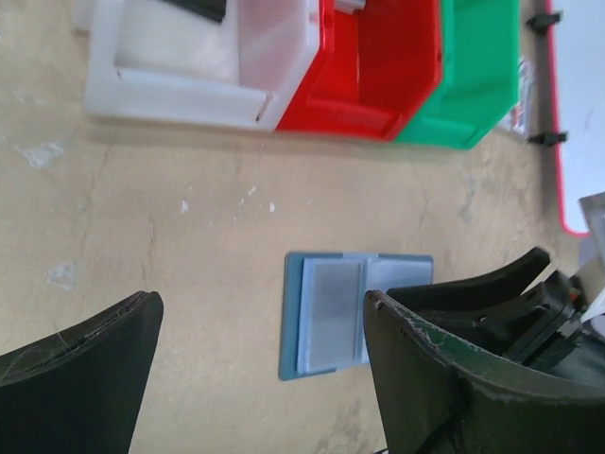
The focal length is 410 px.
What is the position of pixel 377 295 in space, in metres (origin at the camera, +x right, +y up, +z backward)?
(0.024, -0.023, -0.135)

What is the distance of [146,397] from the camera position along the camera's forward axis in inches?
10.19

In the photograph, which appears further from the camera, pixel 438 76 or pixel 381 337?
pixel 438 76

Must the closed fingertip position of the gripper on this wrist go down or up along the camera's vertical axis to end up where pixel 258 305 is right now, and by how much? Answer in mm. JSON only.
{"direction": "down", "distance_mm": 34}

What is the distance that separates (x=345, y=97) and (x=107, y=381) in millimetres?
305

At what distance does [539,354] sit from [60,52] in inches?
12.93

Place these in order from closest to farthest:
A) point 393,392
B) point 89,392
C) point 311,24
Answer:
point 89,392 → point 393,392 → point 311,24

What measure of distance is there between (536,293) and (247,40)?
0.245m

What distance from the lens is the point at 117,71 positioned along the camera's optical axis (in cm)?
19.9

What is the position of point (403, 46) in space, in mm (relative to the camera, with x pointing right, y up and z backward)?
(78, 140, -321)

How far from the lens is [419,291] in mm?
331

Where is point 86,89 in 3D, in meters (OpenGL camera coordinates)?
(-0.108, 0.069, -0.196)

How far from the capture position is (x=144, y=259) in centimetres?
25.5

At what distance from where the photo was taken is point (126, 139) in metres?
0.245

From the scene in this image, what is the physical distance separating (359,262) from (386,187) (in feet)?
0.259

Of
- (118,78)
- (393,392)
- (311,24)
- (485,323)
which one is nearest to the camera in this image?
(393,392)

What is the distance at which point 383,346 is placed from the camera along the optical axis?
0.400 feet

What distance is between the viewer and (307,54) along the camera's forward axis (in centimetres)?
23.4

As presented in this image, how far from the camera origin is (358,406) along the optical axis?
1.263 feet

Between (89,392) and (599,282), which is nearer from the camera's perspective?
(89,392)

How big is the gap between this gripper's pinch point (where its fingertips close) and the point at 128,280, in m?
0.139

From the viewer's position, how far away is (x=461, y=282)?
0.319 meters

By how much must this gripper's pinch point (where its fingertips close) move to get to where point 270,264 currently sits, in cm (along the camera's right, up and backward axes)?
(-1.0, -0.3, -16.9)

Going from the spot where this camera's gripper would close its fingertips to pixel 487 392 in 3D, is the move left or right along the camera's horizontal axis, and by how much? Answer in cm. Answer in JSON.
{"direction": "right", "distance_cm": 4.4}

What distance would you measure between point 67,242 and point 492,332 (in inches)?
10.18

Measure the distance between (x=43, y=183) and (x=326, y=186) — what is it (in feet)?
0.689

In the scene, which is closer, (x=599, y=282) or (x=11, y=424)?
(x=11, y=424)
